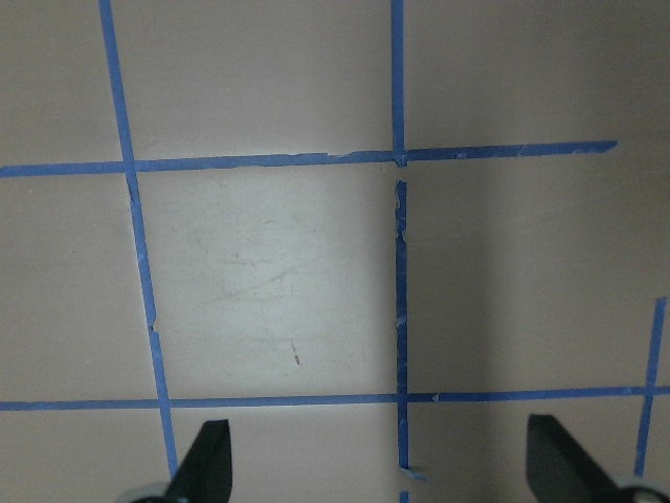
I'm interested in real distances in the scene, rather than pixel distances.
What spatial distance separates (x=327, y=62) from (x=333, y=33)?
23 millimetres

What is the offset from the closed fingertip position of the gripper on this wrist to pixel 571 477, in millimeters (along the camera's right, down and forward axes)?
(45, -3, -43)

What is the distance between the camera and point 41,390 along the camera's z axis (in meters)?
0.491

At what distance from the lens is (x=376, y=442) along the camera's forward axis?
1.625 feet

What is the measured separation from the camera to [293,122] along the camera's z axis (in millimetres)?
414

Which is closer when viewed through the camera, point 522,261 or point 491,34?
point 491,34

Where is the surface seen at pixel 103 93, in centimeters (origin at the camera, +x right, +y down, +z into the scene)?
(-20.2, -13.4, 41.2)

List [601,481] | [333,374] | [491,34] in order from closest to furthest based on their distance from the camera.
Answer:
[601,481] → [491,34] → [333,374]

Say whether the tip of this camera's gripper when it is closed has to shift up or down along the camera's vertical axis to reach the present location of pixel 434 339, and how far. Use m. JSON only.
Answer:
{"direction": "down", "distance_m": 0.026}

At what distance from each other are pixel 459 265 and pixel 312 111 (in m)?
0.190

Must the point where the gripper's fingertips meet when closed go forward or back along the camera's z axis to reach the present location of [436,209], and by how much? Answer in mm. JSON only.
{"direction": "forward", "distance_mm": 270}

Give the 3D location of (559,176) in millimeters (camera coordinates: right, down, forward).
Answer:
(191, -64, 420)

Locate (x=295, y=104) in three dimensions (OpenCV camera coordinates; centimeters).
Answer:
(-3.7, -12.4, 41.0)

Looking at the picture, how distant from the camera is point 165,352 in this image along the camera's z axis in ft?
1.559

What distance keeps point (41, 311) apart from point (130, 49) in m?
0.262

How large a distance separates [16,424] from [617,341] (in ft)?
2.002

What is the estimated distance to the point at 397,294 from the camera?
45.3cm

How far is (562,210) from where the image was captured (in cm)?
42.8

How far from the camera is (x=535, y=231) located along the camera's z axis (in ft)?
1.421

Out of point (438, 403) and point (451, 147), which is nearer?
point (451, 147)

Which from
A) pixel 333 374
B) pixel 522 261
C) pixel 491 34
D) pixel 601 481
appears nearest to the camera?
pixel 601 481

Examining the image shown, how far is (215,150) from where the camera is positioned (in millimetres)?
422

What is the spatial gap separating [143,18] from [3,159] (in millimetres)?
180

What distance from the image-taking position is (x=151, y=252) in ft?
1.472

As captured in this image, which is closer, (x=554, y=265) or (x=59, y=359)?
(x=554, y=265)

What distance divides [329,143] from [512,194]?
167 mm

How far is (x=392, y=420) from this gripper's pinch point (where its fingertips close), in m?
0.349
